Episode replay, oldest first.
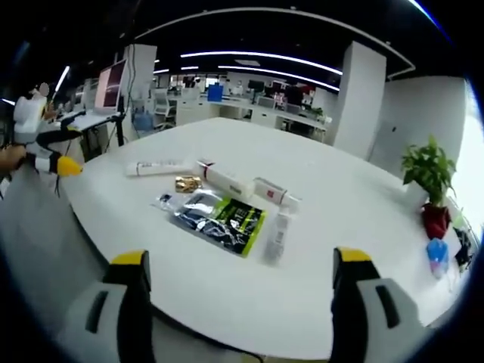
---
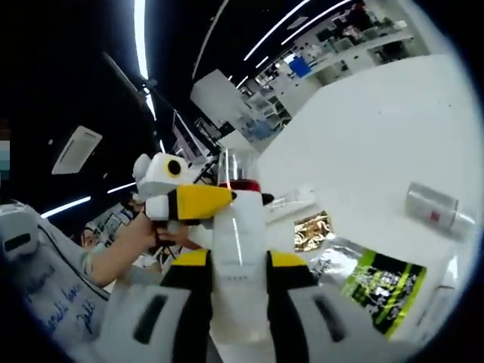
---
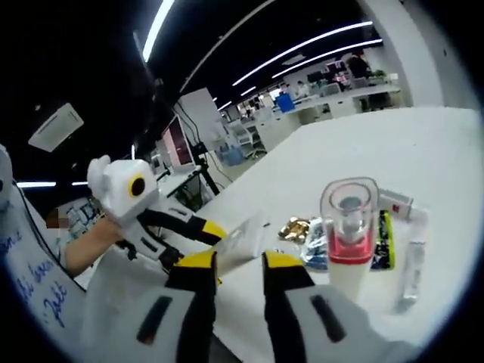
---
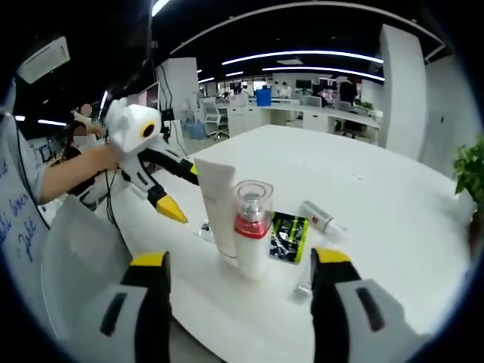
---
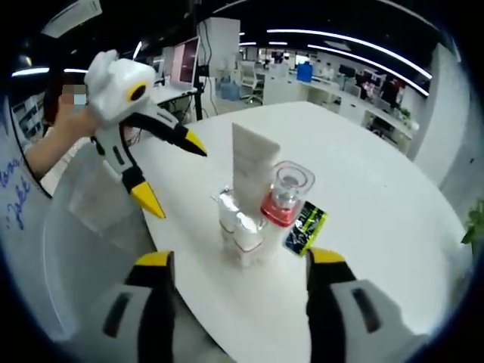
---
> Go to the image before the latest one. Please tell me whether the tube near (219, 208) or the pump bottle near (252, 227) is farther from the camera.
The tube.
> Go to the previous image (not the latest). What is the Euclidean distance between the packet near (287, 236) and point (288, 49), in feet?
Roughly 17.7 feet.
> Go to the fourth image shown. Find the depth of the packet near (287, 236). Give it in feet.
Roughly 0.9 feet.
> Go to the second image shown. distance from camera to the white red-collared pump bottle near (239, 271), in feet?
Roughly 0.3 feet.
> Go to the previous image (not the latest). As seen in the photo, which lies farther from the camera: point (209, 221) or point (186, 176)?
Point (186, 176).
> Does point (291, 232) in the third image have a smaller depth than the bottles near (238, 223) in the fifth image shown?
No.
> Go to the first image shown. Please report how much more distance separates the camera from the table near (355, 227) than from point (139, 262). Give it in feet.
Roughly 0.7 feet.
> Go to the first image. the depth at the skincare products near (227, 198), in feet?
Roughly 1.1 feet.
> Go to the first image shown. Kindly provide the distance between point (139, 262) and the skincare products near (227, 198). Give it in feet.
Roughly 0.9 feet.
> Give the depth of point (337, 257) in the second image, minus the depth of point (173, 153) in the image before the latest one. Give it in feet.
-0.3 feet.
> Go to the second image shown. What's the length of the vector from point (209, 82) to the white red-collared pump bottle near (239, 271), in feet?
Roughly 17.1 feet.
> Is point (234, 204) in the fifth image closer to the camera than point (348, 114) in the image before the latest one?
Yes.
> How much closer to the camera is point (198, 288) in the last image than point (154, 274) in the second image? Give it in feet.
0.4 feet.
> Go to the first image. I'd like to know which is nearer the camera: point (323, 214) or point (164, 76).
Point (323, 214).
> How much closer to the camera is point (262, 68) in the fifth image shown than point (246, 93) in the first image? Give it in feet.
7.6 feet.
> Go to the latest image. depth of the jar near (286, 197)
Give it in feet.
Roughly 0.4 feet.
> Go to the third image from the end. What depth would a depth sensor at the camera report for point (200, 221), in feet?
Roughly 0.6 feet.
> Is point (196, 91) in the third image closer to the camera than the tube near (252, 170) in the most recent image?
No.
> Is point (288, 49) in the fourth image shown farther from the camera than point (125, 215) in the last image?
Yes.
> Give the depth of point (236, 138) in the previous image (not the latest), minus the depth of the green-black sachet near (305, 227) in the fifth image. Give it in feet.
2.1 feet.
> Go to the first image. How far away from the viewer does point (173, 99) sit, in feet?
Roughly 9.1 feet.
